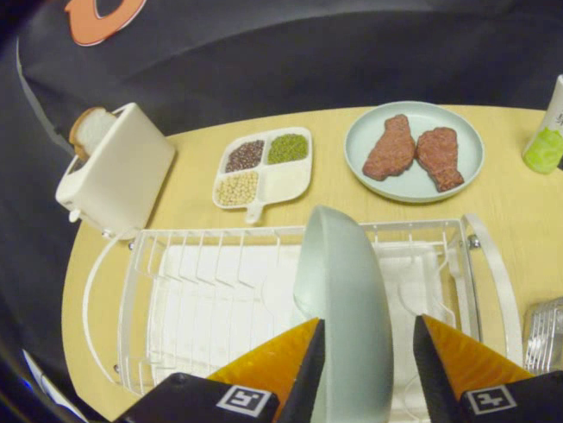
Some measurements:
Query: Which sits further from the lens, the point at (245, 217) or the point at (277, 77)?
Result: point at (277, 77)
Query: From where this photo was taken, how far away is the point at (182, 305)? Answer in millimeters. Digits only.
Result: 356
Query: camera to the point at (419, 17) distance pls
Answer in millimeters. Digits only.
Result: 344
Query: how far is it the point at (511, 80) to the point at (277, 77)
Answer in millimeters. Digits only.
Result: 527
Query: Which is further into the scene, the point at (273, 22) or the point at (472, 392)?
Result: point at (273, 22)
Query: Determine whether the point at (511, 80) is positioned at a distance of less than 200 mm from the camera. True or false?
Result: false
